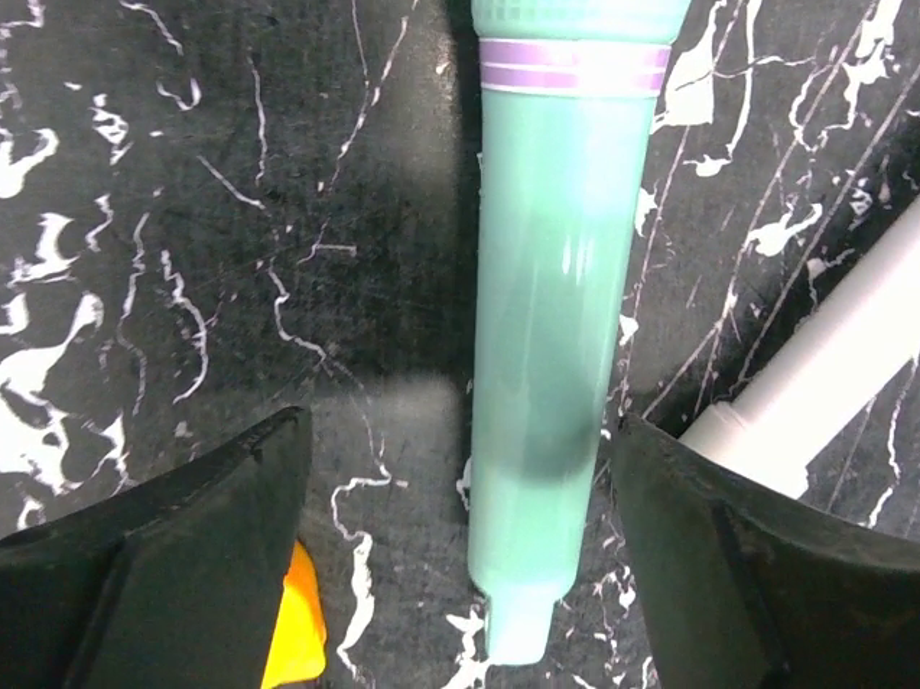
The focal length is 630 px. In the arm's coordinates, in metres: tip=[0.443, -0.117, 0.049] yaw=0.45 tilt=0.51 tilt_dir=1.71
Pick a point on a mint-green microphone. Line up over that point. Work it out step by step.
Mint-green microphone: pixel (575, 49)
Spot straight below the gripper: (444, 378)
Error right in the image ≈ 0.019 m
Error up in the image ≈ 0.080 m
Image right, in the arm's axes = (cos(yaw), sin(yaw)) = (cos(0.45), sin(0.45)) = (0.900, 0.435)
Image up, in the arm's axes = (-sin(yaw), cos(yaw)) = (-0.435, 0.900)
Move = error right * image right + error up * image up = 0.019 * (0.900, 0.435) + 0.080 * (-0.435, 0.900) = (-0.018, 0.080) m
New position = tip + move = (0.443, -0.117) + (-0.018, 0.080) = (0.425, -0.037) m
Length of the move = sqrt((-0.018)^2 + 0.080^2) = 0.082 m
Already lined up (within 0.02 m)? 0.082 >= 0.02, so no
